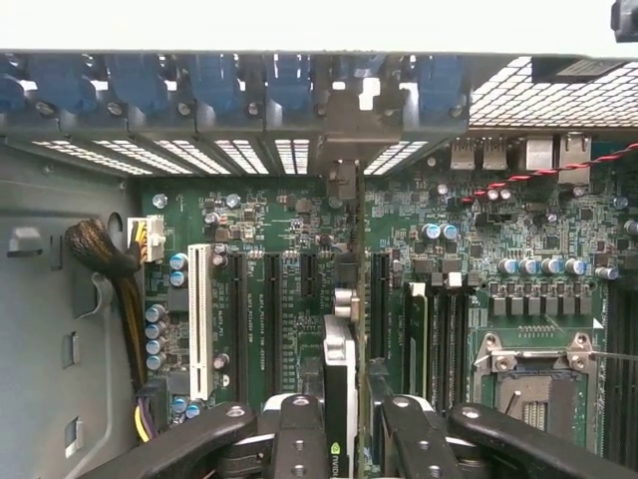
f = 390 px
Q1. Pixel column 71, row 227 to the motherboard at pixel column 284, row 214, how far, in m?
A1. 0.106

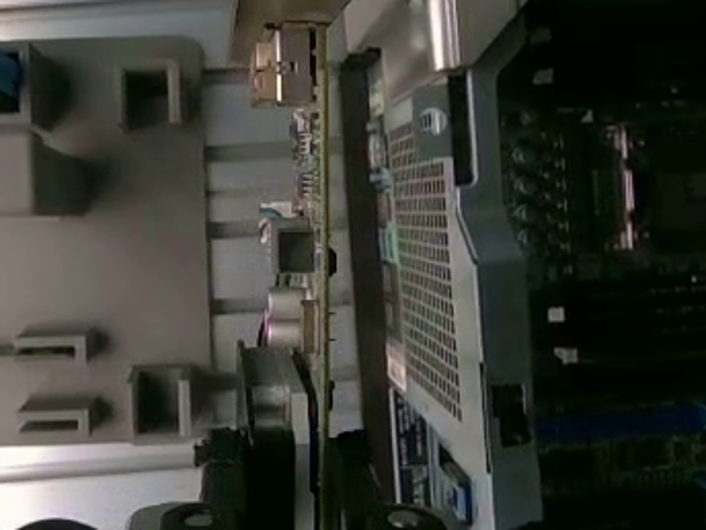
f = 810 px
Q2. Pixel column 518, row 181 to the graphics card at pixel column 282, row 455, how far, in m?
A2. 0.295

